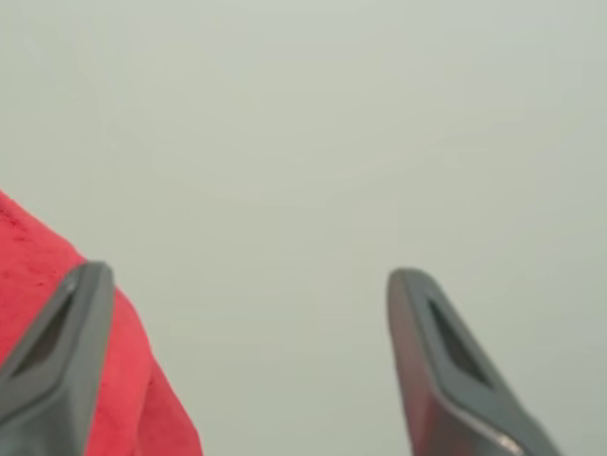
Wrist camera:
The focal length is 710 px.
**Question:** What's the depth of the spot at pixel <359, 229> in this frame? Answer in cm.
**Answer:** Around 72.7 centimetres.

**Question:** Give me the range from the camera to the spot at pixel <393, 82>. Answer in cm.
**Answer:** The spot at pixel <393, 82> sits about 68.3 centimetres away.

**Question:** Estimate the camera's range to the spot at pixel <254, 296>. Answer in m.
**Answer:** 0.777 metres, roughly.

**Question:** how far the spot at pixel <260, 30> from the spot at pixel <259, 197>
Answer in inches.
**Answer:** Best guess: 6.7 inches.

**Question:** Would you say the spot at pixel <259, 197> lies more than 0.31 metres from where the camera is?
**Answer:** yes

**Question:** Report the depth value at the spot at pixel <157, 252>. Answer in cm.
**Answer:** The spot at pixel <157, 252> sits about 79.7 centimetres away.

